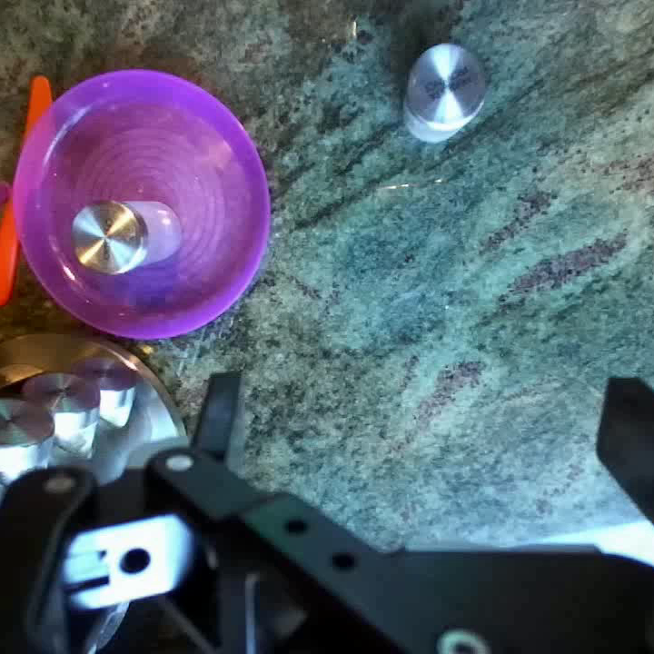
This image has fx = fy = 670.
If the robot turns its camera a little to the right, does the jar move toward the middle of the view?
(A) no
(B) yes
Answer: A
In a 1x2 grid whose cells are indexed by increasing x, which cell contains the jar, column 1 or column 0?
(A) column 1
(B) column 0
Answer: B
